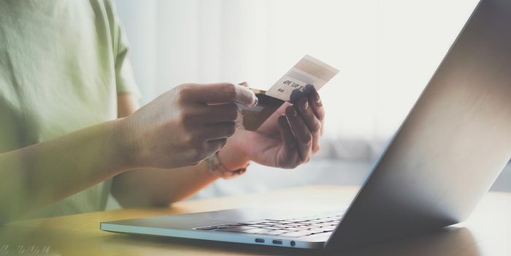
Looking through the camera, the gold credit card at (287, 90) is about 97.4 centimetres away.
